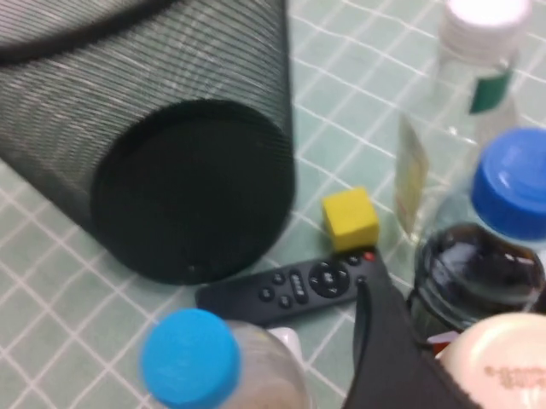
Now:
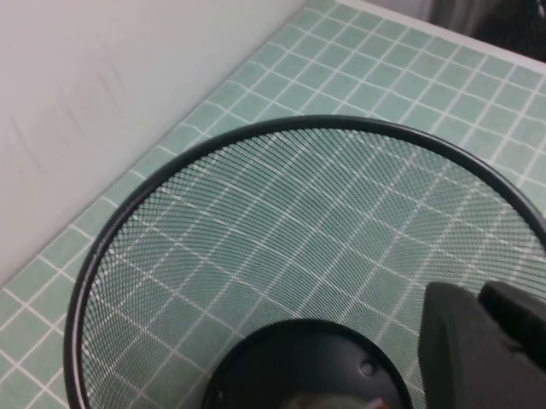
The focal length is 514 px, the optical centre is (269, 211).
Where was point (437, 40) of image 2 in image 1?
out of view
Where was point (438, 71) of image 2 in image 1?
out of view
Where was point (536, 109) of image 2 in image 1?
out of view
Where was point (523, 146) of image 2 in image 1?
out of view
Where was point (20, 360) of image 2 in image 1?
out of view
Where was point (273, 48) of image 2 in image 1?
out of view
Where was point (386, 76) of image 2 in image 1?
out of view
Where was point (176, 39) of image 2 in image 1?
out of view
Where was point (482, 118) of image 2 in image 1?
out of view
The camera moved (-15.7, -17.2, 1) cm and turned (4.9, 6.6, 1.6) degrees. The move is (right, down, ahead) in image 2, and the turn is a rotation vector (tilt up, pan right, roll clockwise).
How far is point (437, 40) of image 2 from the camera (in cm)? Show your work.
Match in image 1: out of view, so can't triangulate
Estimated depth ≈ 72.1 cm
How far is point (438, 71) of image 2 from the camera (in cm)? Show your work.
Match in image 1: out of view, so can't triangulate
Estimated depth ≈ 68.7 cm
